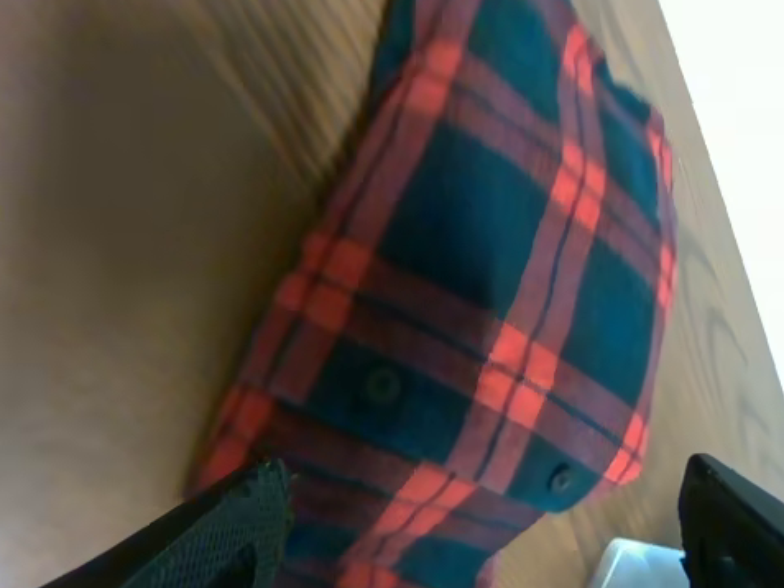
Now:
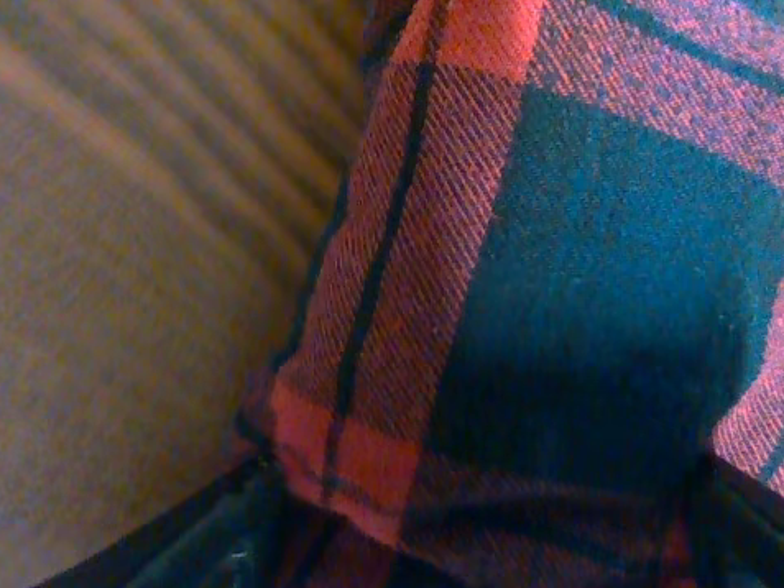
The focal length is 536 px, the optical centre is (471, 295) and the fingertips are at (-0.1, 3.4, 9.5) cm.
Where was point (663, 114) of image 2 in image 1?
[489, 142]
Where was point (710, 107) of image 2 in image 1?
[509, 144]
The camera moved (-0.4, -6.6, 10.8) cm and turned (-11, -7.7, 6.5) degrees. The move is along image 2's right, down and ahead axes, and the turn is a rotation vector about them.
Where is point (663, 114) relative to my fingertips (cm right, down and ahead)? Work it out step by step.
In image 1: (489, 142)
Lens distortion: small
Corrected for the turn = (489, 142) rotated by (11, 7.7, -6.5) degrees = (541, 15)
Disparity in x = 541 - 663 = -122 px
Pixels from centre = 541 - 471 = 70 px
Depth = (focal length · move right - pixels from centre · move ahead) / disparity = (536 · (-0.4) - 70 · 10.8) / (-122) = (-214.4 - 756) / (-122) = -970.4 / (-122) = 8.0 cm
Right of the camera = (x - centre x) · depth / focal length = (663 - 471) · 8.0 / 536 = 2.9 cm
Down from the camera = (y - centre y) · depth / focal length = (114 - 295) · 8.0 / 536 = -2.7 cm
Offset = (right, down, depth) - fingertips = (2.9, -2.7, 8.0) - (-0.1, 3.4, 9.5) = (3.0, -6.1, -1.5) cm
Between the fingers? no
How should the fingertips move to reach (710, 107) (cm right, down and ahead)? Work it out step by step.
In image 1: (509, 144)
Lens distortion: small
Corrected for the turn = (509, 144) rotated by (11, 7.7, -6.5) degrees = (563, 13)
Disparity in x = 563 - 710 = -147 px
Pixels from centre = 563 - 471 = 92 px
Depth = (focal length · move right - pixels from centre · move ahead) / disparity = (536 · (-0.4) - 92 · 10.8) / (-147) = (-214.4 - 993.6) / (-147) = -1208 / (-147) = 8.2 cm
Right of the camera = (x - centre x) · depth / focal length = (710 - 471) · 8.2 / 536 = 3.7 cm
Down from the camera = (y - centre y) · depth / focal length = (107 - 295) · 8.2 / 536 = -2.9 cm
Offset = (right, down, depth) - fingertips = (3.7, -2.9, 8.2) - (-0.1, 3.4, 9.5) = (3.8, -6.3, -1.3) cm
Between the fingers? no
